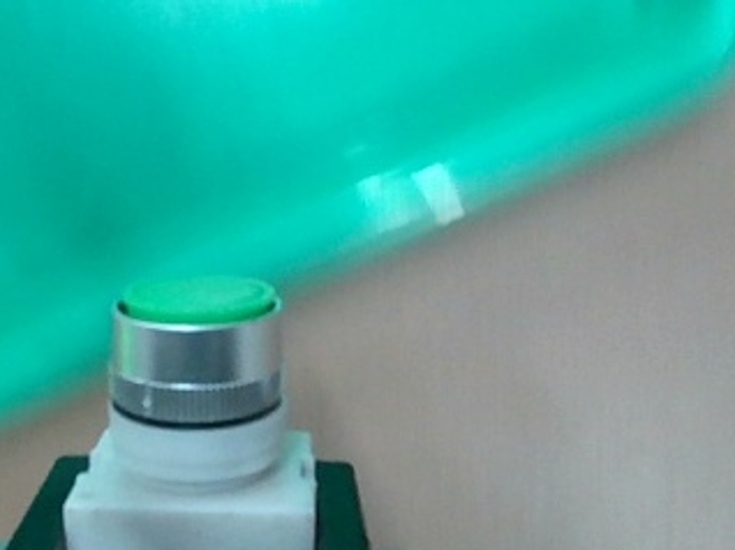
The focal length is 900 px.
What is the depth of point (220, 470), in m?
0.124
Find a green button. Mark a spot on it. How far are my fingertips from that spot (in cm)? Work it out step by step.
Where the fingertips would meet: at (203, 547), depth ≈ 16.4 cm
Green button: at (197, 301), depth ≈ 13.1 cm
Forward = object depth - fingertip depth = 13.1 - 16.4 = -3.3 cm
Right of the fingertips ≈ 0.1 cm
Down from the fingertips ≈ -4.9 cm
Total distance = sqrt(forward^2 + right^2 + down^2) = sqrt((-3.3)^2 + 0.1^2 + (-4.9)^2) = 5.9 cm
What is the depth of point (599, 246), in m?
0.229
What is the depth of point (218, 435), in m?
0.124
